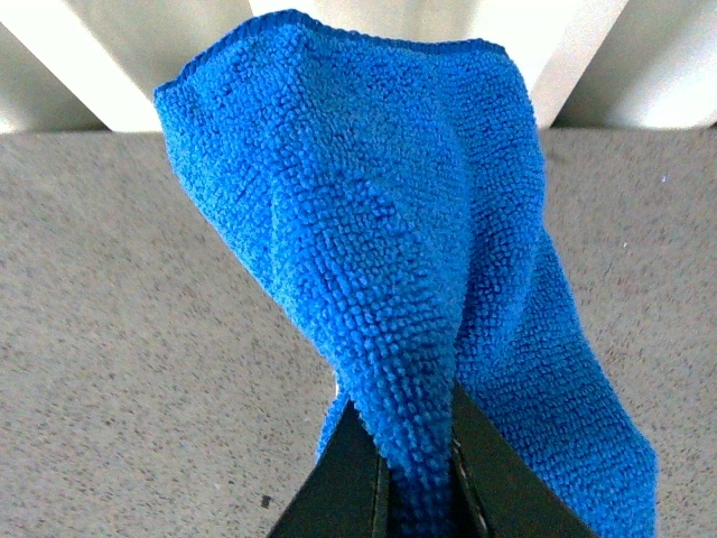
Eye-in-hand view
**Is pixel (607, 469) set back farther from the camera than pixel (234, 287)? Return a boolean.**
false

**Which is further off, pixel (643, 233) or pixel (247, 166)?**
pixel (643, 233)

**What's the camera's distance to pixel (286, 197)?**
3.4 inches

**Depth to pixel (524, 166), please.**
5.2 inches

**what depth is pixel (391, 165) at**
4.0 inches

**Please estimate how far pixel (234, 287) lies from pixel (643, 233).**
12.4 inches

